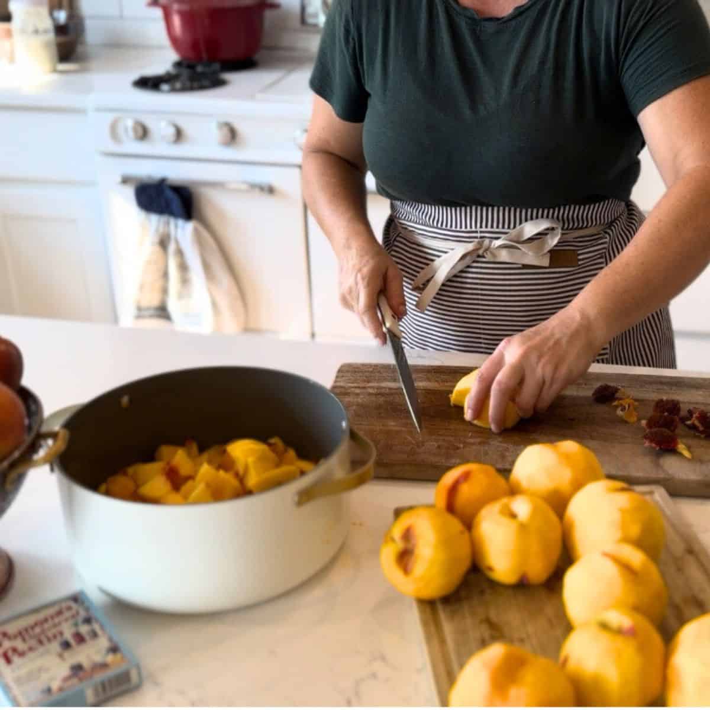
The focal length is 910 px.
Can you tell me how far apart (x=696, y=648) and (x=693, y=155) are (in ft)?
1.99

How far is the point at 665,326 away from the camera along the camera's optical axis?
127 centimetres

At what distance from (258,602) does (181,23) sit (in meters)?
1.90

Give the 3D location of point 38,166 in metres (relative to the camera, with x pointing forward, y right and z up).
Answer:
(2.26, -0.79, 0.47)

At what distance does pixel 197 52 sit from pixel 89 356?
1.42m

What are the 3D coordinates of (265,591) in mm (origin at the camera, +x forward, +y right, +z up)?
(654, -64, -170)

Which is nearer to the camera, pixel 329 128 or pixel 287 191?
pixel 329 128

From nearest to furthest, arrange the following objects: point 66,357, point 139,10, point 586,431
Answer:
1. point 586,431
2. point 66,357
3. point 139,10

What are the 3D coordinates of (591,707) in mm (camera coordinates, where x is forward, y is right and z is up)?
(520, 136, -202)

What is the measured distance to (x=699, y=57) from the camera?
3.17ft

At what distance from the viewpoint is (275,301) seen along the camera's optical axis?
2.23 m

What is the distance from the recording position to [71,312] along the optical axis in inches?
96.9

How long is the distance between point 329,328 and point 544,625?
1.64 m

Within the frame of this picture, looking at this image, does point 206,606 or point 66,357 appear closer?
point 206,606

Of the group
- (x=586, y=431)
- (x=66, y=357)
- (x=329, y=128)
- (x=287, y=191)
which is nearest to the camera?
(x=586, y=431)

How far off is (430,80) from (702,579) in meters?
0.70

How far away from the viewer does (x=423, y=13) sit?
1125mm

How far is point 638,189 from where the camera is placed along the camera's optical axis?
6.41 ft

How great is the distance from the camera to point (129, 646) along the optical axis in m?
0.64

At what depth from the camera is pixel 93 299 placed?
2.42 metres

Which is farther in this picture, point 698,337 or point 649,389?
point 698,337

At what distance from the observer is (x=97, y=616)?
0.62 metres

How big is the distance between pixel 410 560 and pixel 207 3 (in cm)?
193
